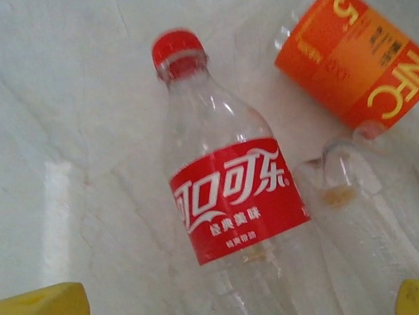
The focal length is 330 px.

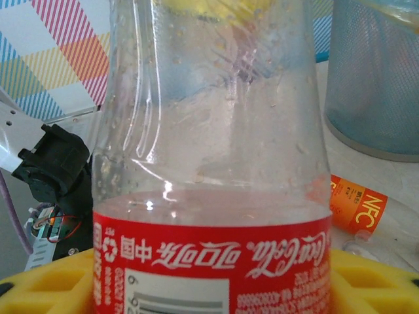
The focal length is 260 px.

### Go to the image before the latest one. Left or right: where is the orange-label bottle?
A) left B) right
B

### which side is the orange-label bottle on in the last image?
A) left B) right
B

